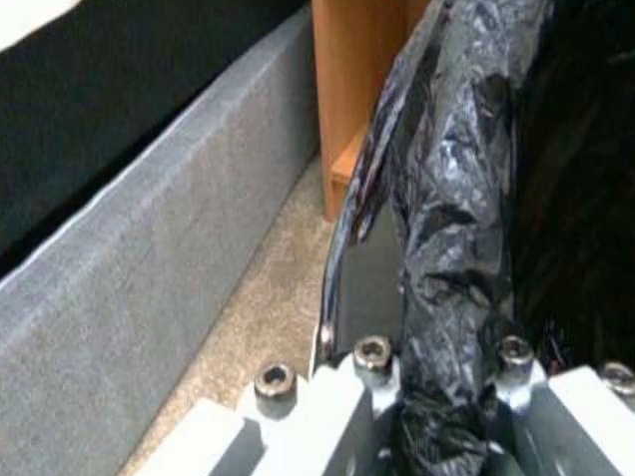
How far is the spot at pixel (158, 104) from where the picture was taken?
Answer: About 53.2 centimetres.
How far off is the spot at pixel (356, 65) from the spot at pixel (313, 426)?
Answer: About 65.3 centimetres.
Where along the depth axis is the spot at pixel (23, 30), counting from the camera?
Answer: About 33.6 centimetres.
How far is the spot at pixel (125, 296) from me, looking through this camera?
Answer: About 47.6 centimetres.
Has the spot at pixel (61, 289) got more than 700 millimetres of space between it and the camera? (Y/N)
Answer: N.
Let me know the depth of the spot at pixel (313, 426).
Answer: About 8.1 centimetres.
